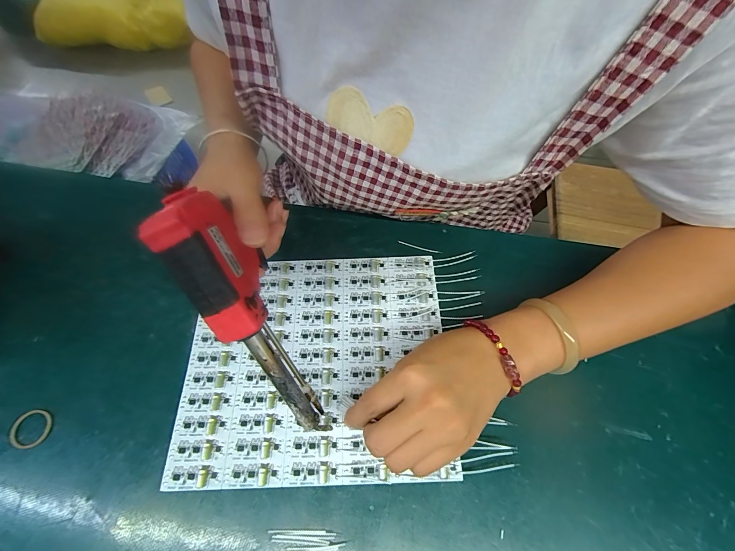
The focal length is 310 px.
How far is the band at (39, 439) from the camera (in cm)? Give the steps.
Opposite edges: (9, 429), (52, 429)
Physical span ≈ 3.6 cm
Span in pixels = 52 - 9 = 43 px
Depth = focal length · physical span / span in pixels = 310 · 3.6 / 43 = 26.0 cm
